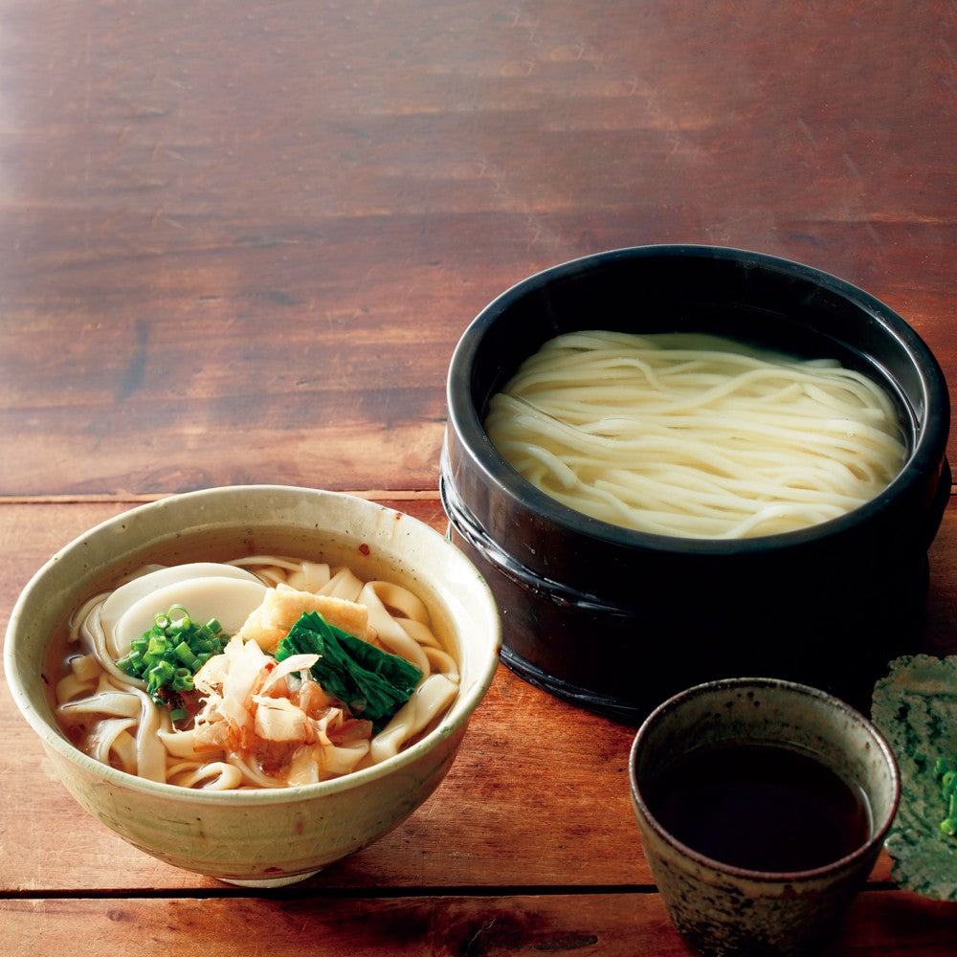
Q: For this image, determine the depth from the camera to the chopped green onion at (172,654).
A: 68.9 centimeters.
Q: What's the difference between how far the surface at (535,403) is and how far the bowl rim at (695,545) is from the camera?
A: 14.0 centimeters.
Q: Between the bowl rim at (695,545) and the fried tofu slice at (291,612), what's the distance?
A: 14.7 centimeters.
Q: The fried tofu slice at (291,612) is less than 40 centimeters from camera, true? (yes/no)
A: No.
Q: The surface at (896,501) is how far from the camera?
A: 69.6 centimeters.
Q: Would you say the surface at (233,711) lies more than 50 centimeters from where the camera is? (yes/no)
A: Yes.
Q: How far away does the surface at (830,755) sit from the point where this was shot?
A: 65.9 centimeters.
